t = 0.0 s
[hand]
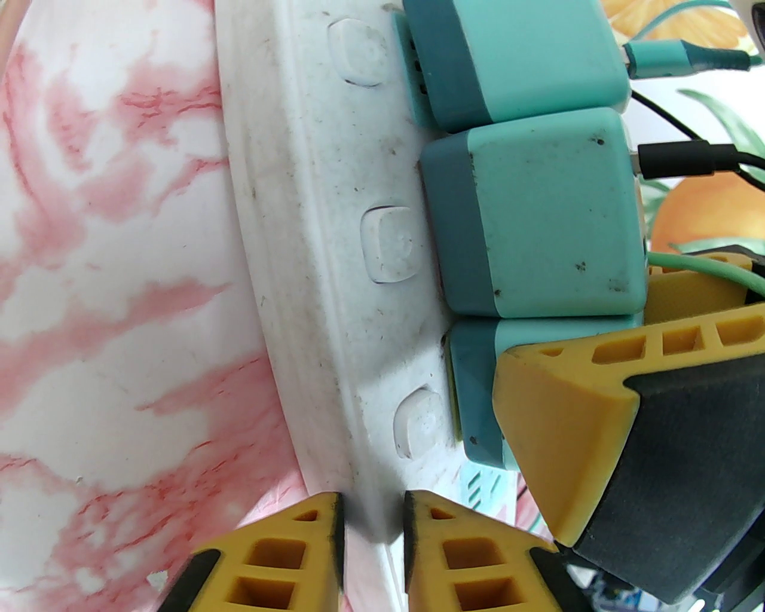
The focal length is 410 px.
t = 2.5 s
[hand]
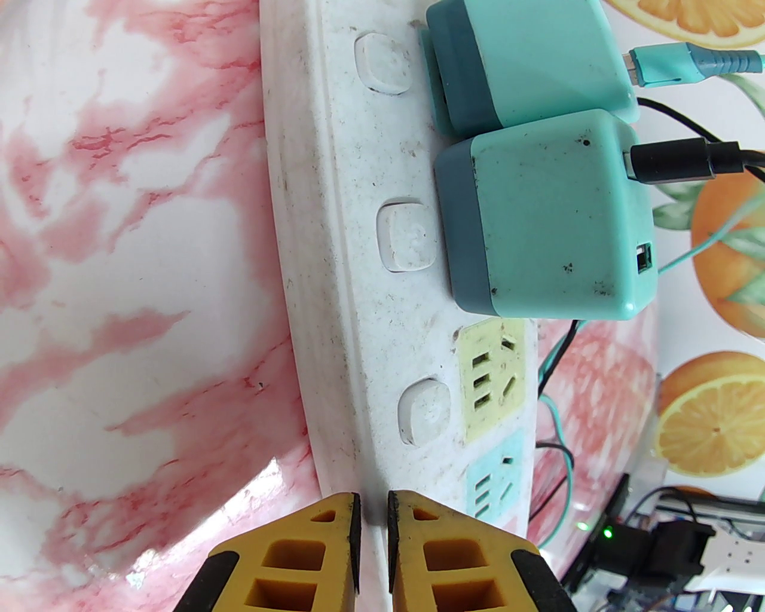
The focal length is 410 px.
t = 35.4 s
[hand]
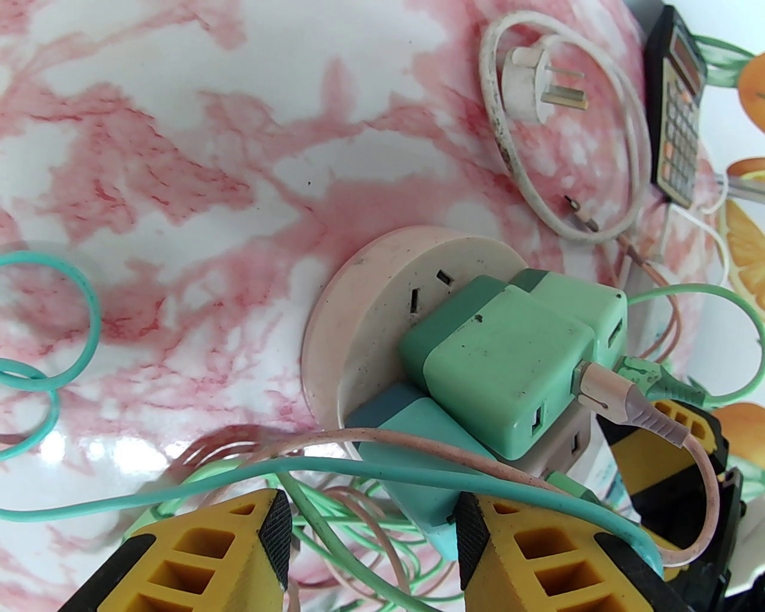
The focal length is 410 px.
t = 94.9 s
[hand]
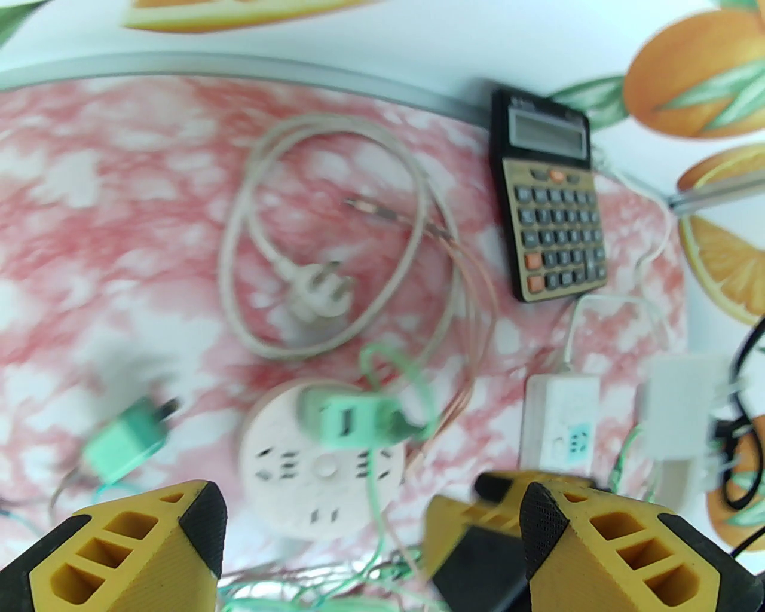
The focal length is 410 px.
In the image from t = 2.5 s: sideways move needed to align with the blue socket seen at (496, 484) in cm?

right 4.7

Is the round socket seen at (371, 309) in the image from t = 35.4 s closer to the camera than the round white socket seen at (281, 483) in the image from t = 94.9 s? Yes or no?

Yes.

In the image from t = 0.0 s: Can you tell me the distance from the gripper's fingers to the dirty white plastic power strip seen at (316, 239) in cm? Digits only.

6.2

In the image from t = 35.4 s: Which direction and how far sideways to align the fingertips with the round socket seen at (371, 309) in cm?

right 0.7

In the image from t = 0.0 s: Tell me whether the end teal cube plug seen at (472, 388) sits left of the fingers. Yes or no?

No.

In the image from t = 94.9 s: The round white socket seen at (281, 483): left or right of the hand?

left

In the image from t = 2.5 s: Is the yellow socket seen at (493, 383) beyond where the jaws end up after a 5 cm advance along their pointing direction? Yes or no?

No.

